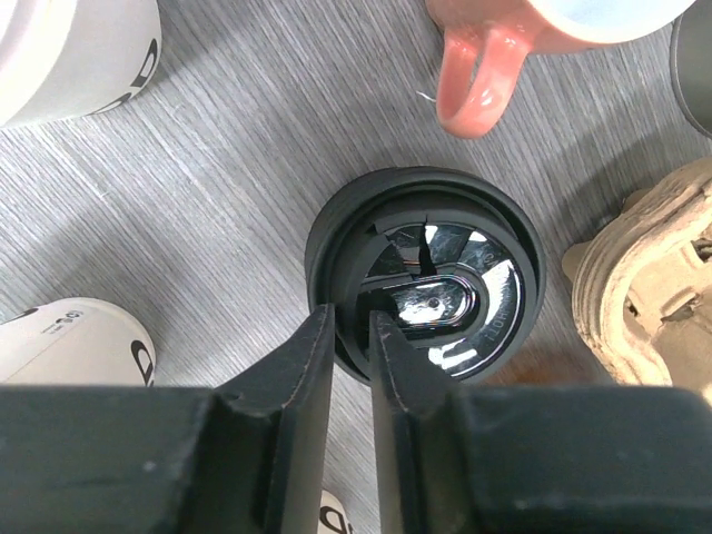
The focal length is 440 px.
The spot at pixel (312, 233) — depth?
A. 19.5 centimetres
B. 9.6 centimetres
A. 19.5 centimetres
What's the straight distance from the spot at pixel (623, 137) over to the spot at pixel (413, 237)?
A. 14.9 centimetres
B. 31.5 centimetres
A. 14.9 centimetres
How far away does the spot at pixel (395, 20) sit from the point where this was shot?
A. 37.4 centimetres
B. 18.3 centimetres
B. 18.3 centimetres
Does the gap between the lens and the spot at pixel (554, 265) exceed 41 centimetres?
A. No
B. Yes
A. No
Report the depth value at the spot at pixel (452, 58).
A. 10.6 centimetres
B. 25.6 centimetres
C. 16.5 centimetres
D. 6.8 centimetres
C. 16.5 centimetres
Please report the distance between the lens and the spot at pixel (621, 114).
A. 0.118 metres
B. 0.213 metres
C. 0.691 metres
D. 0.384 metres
B. 0.213 metres
